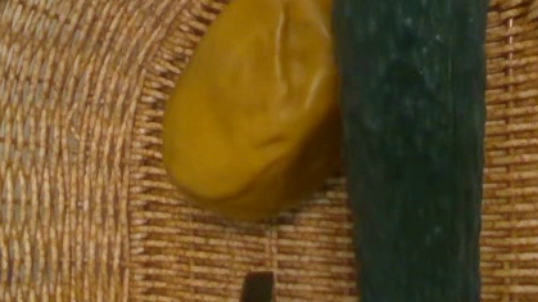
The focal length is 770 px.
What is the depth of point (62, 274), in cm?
29.5
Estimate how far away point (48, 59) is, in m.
0.29
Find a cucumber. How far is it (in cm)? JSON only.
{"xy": [416, 107], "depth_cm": 18.8}
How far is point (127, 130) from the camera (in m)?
0.30
